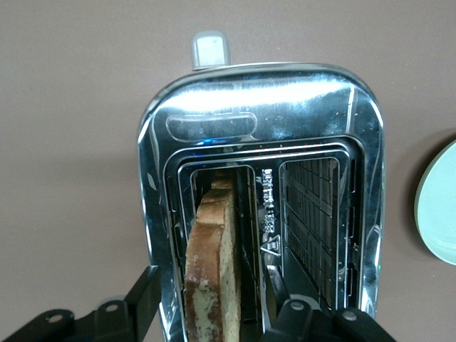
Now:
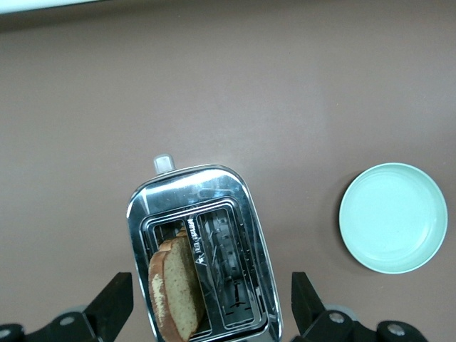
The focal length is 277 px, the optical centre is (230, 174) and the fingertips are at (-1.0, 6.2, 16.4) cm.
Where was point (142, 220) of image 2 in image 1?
[171, 156]
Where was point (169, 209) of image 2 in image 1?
[231, 142]
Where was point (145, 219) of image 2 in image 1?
[177, 154]
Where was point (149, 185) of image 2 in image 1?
[194, 84]
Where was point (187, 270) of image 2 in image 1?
[234, 251]
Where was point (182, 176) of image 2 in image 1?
[268, 77]
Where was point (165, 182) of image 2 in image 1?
[230, 84]
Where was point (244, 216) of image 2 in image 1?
[370, 179]
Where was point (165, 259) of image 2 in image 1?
[220, 248]
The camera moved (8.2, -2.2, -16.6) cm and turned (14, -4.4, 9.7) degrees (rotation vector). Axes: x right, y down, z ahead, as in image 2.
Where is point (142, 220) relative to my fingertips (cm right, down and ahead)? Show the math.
Same point in image 1: (171, 156)
Lens distortion: small
With the camera's turn undone = (171, 156) rotated by (-14, 4.4, -9.7) degrees = (196, 232)
Parallax in x = 196 - 142 = 54 px
Pixels from centre = 196 - 230 = -34 px
Depth = (focal length * move right - pixels from centre * move ahead) / parallax = (277 * 8.2 - (-34) * (-16.6)) / 54 = (2271.4 - 564.4) / 54 = 1707 / 54 = 31.6 cm
Right of the camera = (x - centre x) * depth / focal length = (142 - 230) * 31.6 / 277 = -10.0 cm
Down from the camera = (y - centre y) * depth / focal length = (220 - 174) * 31.6 / 277 = 5.2 cm
From the fingertips = (right, down, depth) - fingertips = (-10.0, 5.2, 31.6) - (-1.0, 6.2, 16.4) = (-9.0, -1.0, 15.2) cm
Between the fingers? no
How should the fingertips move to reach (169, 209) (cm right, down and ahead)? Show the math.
Same point in image 1: (231, 142)
Lens distortion: small
With the camera's turn undone = (231, 142) rotated by (-14, 4.4, -9.7) degrees = (253, 208)
Parallax in x = 253 - 169 = 84 px
Pixels from centre = 253 - 230 = 23 px
Depth = (focal length * move right - pixels from centre * move ahead) / parallax = (277 * 8.2 - 23 * (-16.6)) / 84 = (2271.4 - (-381.8)) / 84 = 2653.2 / 84 = 31.6 cm
Right of the camera = (x - centre x) * depth / focal length = (169 - 230) * 31.6 / 277 = -7.0 cm
Down from the camera = (y - centre y) * depth / focal length = (209 - 174) * 31.6 / 277 = 4.0 cm
From the fingertips = (right, down, depth) - fingertips = (-7.0, 4.0, 31.6) - (-1.0, 6.2, 16.4) = (-6.0, -2.2, 15.2) cm
Between the fingers? no
